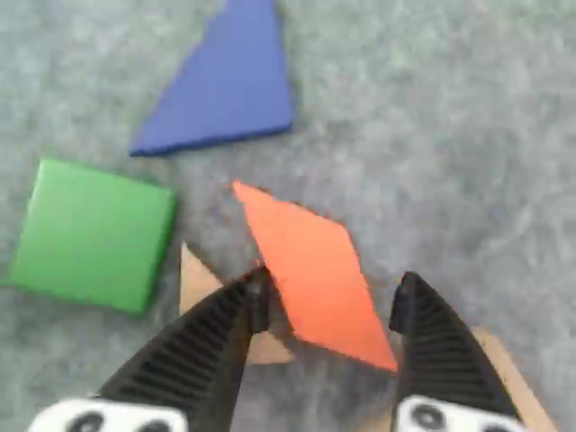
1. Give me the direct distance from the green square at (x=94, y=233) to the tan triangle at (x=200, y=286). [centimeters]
3.1 cm.
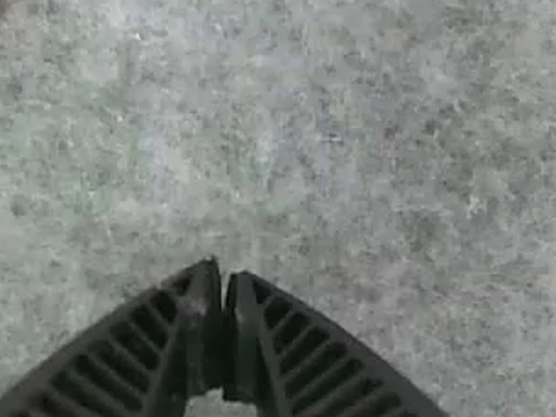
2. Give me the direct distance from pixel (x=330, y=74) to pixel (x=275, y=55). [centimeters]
1.1 cm.
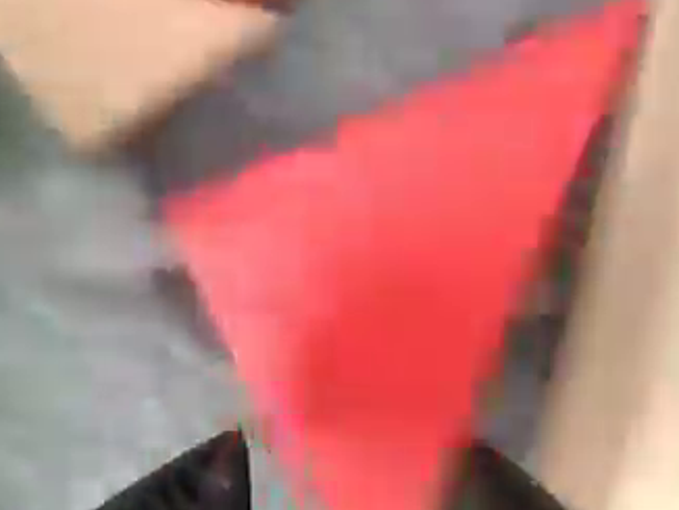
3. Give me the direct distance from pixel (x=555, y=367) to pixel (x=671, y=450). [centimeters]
2.2 cm.
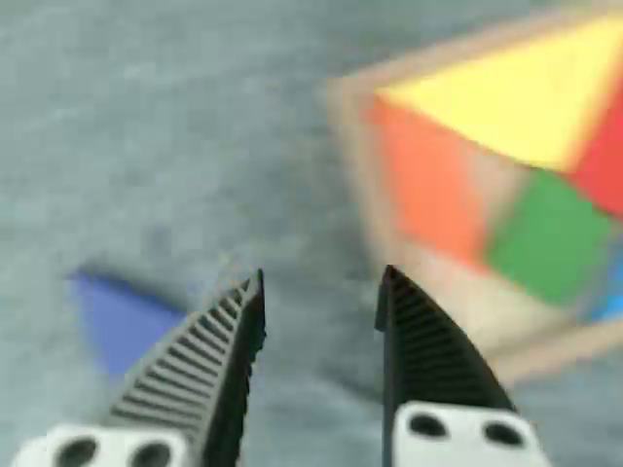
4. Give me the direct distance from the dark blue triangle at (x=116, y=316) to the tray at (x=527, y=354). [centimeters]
14.4 cm.
